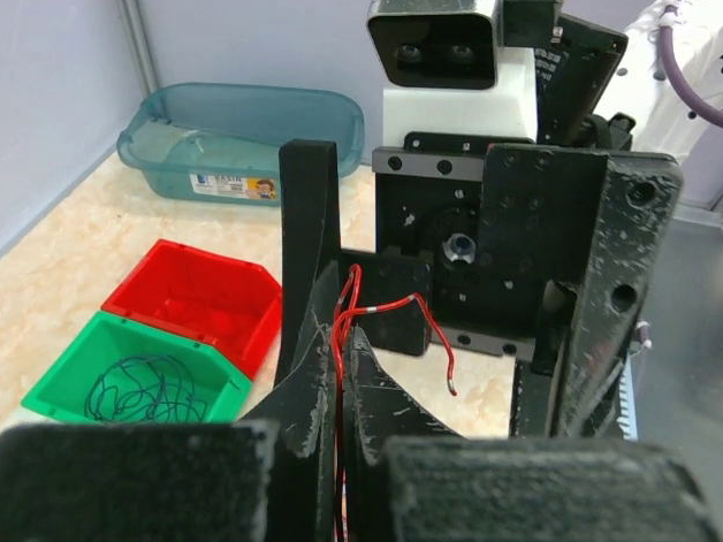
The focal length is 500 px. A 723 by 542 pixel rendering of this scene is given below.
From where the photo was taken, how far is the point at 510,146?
17.1 centimetres

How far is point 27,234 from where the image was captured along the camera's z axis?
27.76 inches

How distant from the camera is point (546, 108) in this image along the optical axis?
0.23 m

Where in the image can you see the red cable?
[386, 311]

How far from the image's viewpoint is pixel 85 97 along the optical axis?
0.80 meters

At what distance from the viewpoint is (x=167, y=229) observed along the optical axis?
0.73 m

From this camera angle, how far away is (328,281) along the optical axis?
19.3 cm

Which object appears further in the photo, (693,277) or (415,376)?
(693,277)

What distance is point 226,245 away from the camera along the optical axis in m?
0.71

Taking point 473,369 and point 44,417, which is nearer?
point 44,417

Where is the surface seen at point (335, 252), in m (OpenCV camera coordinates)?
(-0.010, -0.007, 0.197)

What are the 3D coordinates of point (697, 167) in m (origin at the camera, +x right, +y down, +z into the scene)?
(0.522, -0.161, 0.789)

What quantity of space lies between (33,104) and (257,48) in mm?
359

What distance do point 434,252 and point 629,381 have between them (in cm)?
49.9

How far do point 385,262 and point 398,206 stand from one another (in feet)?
0.08

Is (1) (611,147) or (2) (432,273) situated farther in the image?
(1) (611,147)

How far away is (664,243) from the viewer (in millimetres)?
766

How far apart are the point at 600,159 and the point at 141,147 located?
74.4cm
